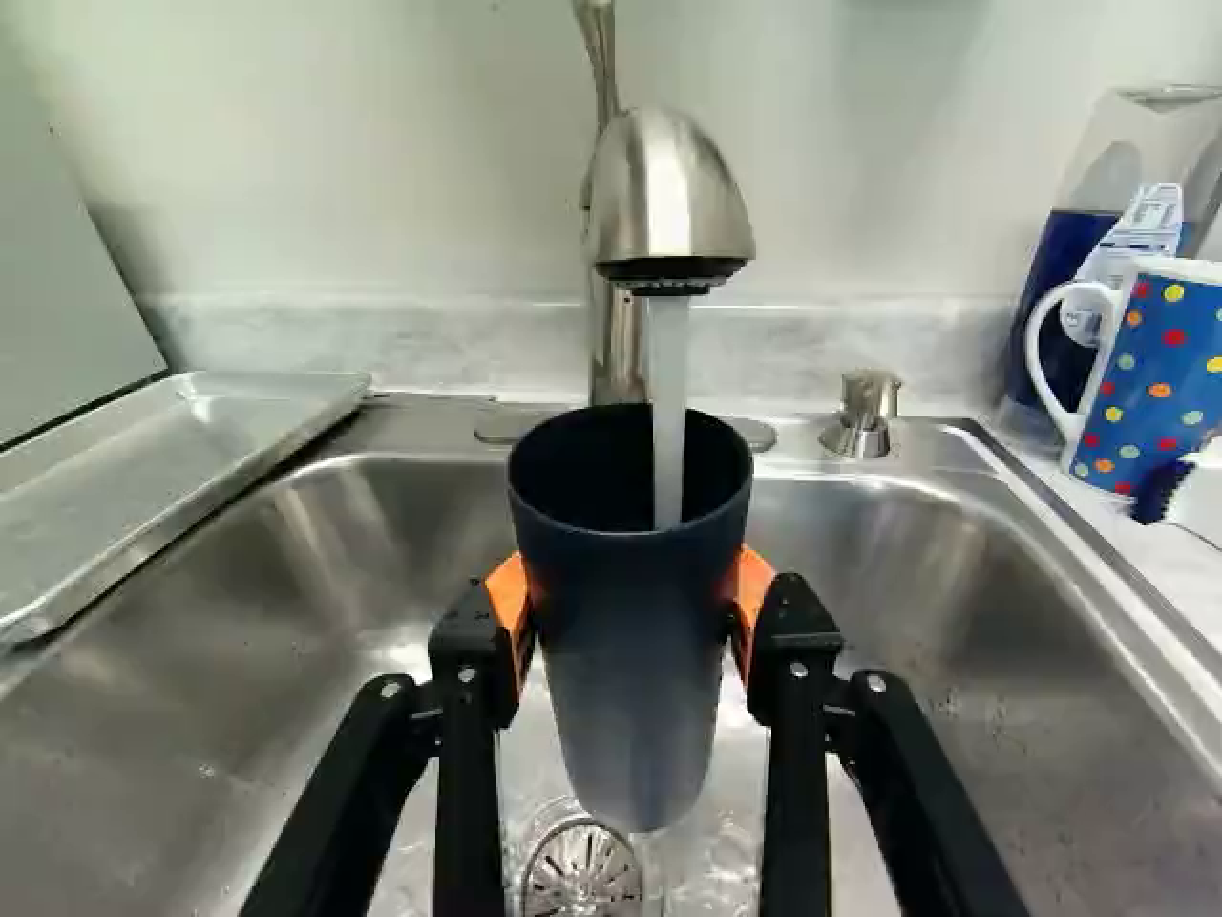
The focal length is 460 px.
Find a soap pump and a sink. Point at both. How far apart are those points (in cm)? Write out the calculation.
Soap pump: pixel (863, 409), depth ≈ 35.0 cm
Sink: pixel (917, 633), depth ≈ 35.2 cm
Offset across the image ≈ 17.8 cm
Depth offset = 35.2 - 35.0 = 0.2 cm
Straight-line distance = √(offset across the image² + depth offset²) = √(17.8² + 0.2²) = 17.8 cm
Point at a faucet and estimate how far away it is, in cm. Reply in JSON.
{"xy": [669, 191], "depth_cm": 12.5}
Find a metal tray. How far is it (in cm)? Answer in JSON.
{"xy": [174, 469], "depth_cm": 41.1}
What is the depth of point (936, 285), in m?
0.402
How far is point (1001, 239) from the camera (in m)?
0.377
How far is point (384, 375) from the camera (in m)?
0.479
